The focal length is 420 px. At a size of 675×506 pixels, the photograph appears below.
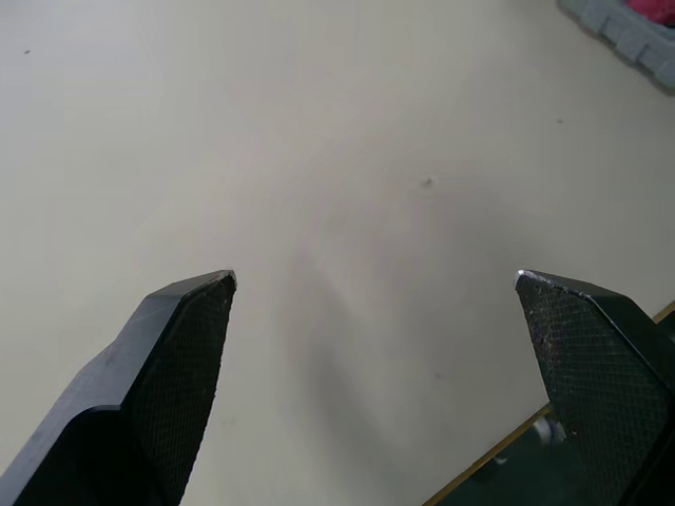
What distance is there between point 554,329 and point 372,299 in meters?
0.08

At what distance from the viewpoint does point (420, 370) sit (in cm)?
14.7

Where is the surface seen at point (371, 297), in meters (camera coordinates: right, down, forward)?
(0.013, 0.017, 0.158)

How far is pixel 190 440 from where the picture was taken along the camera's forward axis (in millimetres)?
71

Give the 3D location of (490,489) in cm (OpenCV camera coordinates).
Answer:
(5.0, 7.7, 13.3)

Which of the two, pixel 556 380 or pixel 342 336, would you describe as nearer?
pixel 556 380

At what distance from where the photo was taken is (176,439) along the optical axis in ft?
0.22

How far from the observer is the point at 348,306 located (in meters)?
0.16

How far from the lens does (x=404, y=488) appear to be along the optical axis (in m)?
0.13

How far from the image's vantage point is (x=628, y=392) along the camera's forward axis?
62 millimetres

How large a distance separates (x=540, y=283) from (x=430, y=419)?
0.07 m

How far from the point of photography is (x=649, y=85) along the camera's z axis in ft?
0.65

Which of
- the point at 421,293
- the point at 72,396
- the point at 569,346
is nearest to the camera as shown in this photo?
the point at 72,396

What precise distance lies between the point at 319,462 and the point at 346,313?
0.05 meters

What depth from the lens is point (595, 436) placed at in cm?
6.9

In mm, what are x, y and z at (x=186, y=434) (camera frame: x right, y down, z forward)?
(-26, 31, 69)

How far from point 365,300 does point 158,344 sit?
103mm

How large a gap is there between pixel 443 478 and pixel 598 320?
9.2cm

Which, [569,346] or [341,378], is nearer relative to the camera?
[569,346]

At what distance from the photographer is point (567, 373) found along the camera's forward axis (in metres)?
0.08

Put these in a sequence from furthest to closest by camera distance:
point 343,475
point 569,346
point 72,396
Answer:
point 343,475, point 569,346, point 72,396
